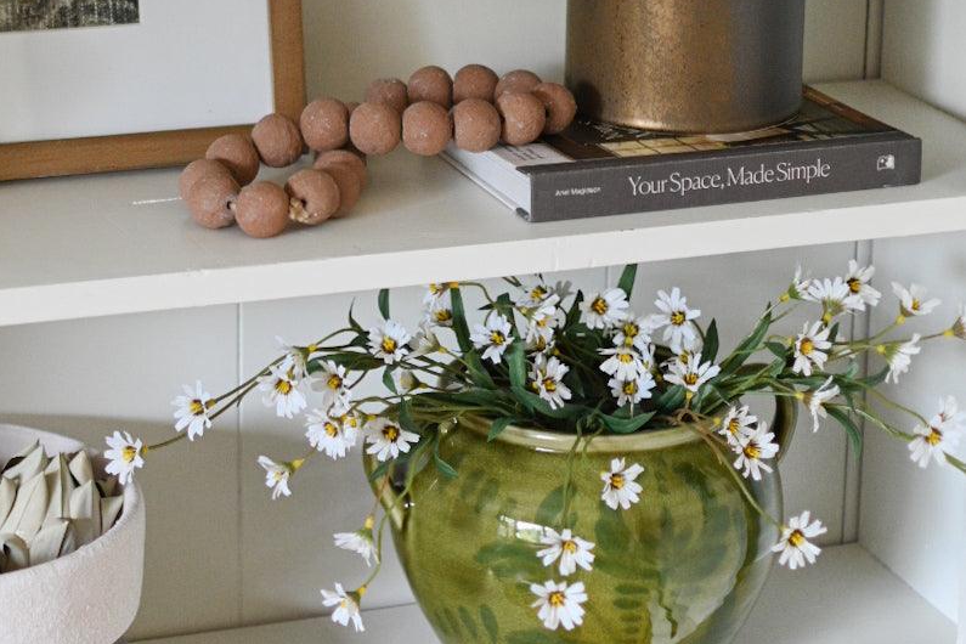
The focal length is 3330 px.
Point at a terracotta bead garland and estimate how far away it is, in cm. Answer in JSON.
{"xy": [359, 141], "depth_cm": 205.0}
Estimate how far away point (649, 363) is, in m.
2.10
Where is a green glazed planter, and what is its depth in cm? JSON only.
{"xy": [630, 583], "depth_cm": 206.6}
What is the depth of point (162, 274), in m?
1.92
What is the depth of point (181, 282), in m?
1.92
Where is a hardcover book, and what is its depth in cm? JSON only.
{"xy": [693, 164], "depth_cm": 202.0}
